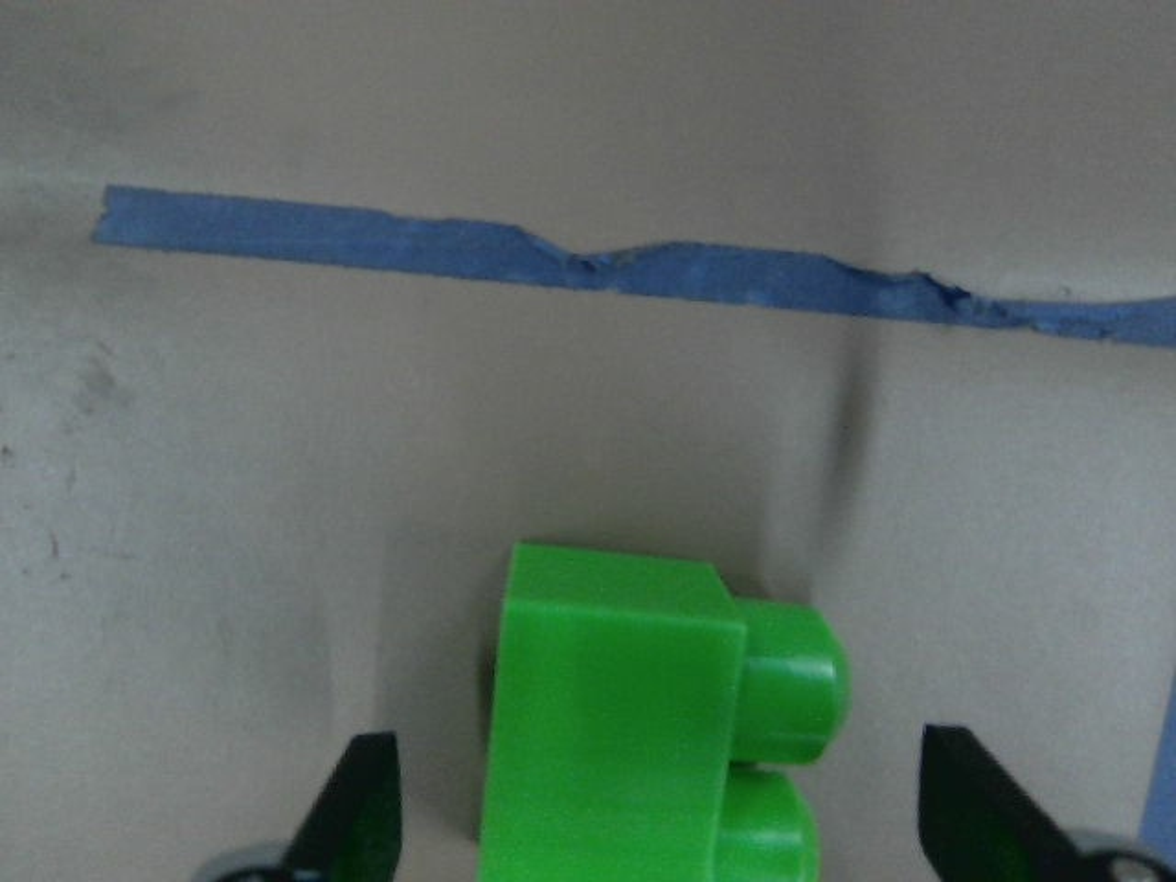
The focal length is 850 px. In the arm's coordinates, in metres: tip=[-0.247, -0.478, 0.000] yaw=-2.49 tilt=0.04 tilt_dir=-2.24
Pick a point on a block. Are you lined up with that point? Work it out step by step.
Block: pixel (625, 719)
Spot straight below the gripper: (654, 748)
Offset right in the picture ≈ -0.006 m
Offset up in the picture ≈ 0.018 m
Picture right, in the arm's axes = (cos(yaw), sin(yaw)) = (cos(-2.49), sin(-2.49)) = (-0.795, -0.606)
Picture up, in the arm's axes = (-sin(yaw), cos(yaw)) = (0.606, -0.795)
Move = offset right * picture right + offset up * picture up = -0.006 * (-0.795, -0.606) + 0.018 * (0.606, -0.795) = (0.016, -0.011) m
Goal = tip + move = (-0.247, -0.478) + (0.016, -0.011) = (-0.231, -0.489) m
Length of the move = sqrt(0.016^2 + (-0.011)^2) = 0.019 m
Lined up (within 0.02 m)? 0.019 < 0.02, so yes
